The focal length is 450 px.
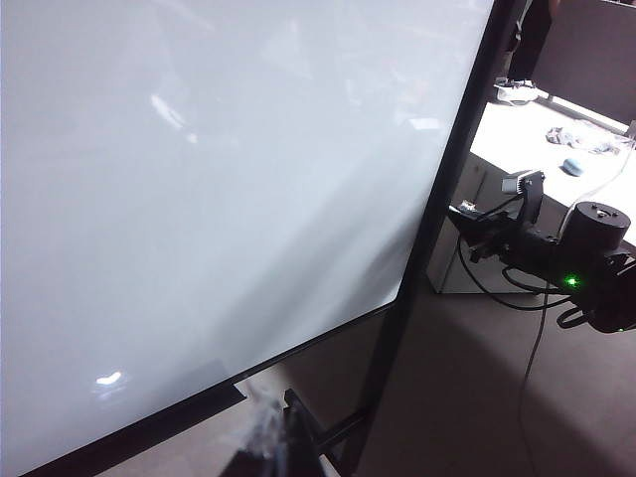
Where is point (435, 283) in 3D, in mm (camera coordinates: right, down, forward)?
(464, 187, 1914)

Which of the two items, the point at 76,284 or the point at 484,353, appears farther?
the point at 484,353

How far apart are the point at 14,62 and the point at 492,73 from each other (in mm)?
492

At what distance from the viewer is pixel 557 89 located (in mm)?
1639

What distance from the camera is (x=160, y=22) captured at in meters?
0.32

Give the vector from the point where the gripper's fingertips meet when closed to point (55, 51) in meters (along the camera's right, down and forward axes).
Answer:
(-0.166, -0.160, 0.198)

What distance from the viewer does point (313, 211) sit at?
1.721ft

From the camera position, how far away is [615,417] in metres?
1.50

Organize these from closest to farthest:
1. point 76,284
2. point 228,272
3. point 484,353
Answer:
point 76,284, point 228,272, point 484,353

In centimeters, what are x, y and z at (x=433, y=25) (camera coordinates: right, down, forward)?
(11.3, -22.6, 47.8)

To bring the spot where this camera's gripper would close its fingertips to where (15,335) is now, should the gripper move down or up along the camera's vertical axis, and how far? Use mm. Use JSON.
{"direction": "down", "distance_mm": 43}

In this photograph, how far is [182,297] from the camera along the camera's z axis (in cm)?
47.6

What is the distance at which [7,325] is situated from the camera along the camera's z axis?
37.5 centimetres

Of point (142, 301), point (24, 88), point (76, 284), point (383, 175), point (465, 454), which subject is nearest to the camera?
point (24, 88)

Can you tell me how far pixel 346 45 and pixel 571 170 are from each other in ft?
3.17

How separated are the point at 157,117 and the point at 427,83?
31.2 cm

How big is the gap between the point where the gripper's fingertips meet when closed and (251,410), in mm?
1375

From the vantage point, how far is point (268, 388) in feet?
4.73

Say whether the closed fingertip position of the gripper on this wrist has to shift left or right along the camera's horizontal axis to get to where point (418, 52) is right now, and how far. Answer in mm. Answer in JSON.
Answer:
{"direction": "right", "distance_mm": 108}

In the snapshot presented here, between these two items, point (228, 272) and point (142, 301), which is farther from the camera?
point (228, 272)

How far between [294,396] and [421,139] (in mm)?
975

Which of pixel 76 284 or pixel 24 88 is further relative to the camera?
pixel 76 284

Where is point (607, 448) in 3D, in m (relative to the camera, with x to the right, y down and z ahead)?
(0.871, 0.648, 1.397)

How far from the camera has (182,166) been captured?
39.3 centimetres

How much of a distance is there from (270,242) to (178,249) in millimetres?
108

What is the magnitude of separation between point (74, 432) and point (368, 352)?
120.7 centimetres

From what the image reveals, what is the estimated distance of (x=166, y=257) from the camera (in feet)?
1.43
